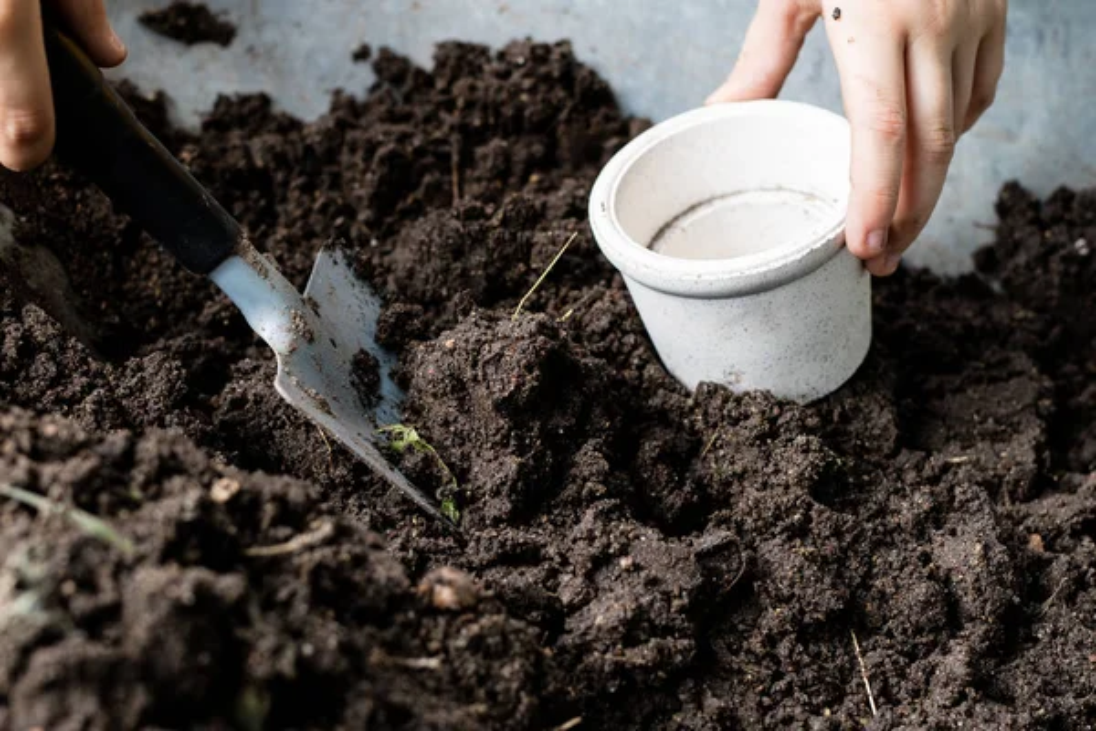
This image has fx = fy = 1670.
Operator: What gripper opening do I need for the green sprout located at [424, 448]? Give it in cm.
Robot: 1.2 centimetres
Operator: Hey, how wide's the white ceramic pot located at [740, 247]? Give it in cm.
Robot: 10.6 centimetres
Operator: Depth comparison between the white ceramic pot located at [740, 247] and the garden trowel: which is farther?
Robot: the white ceramic pot
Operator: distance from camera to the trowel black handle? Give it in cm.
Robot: 50.8 centimetres
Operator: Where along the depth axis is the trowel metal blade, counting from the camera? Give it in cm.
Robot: 54.5 centimetres
